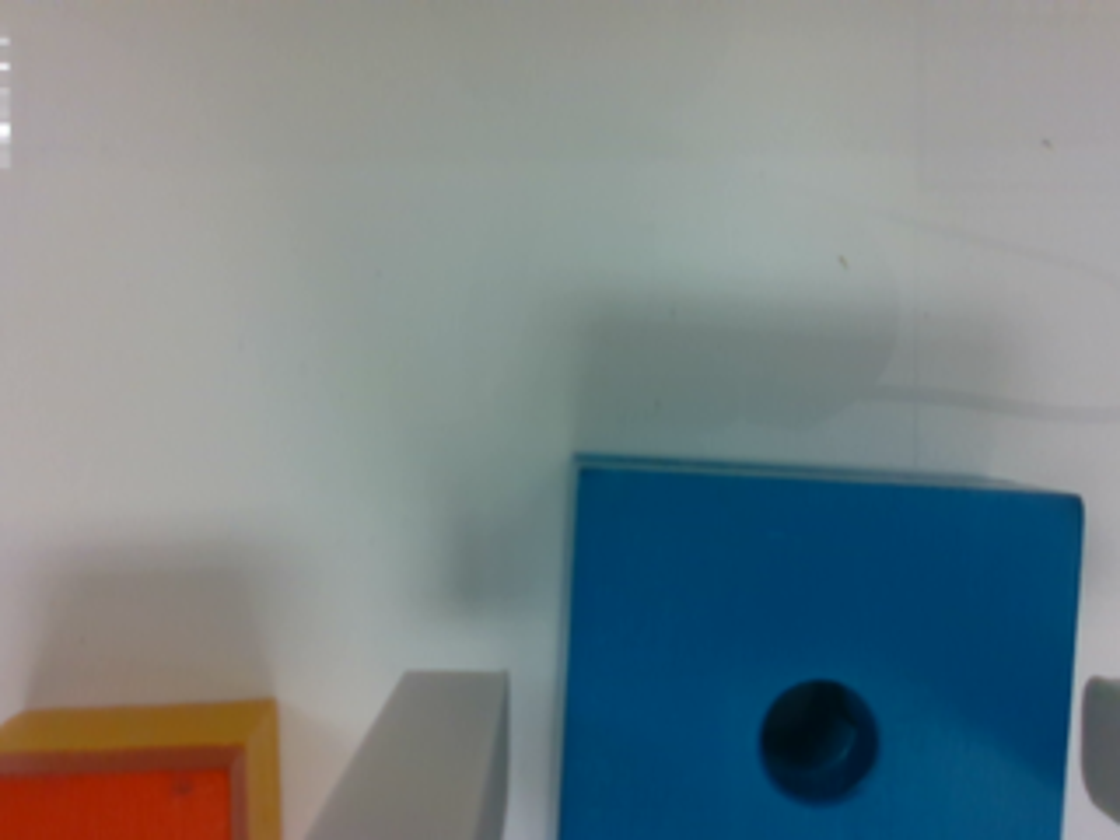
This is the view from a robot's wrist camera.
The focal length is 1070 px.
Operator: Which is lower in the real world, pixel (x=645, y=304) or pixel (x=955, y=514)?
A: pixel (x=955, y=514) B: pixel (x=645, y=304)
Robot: B
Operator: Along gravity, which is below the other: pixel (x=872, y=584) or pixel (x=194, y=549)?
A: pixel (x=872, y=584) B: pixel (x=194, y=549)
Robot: B
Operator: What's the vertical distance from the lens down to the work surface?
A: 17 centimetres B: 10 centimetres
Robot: A
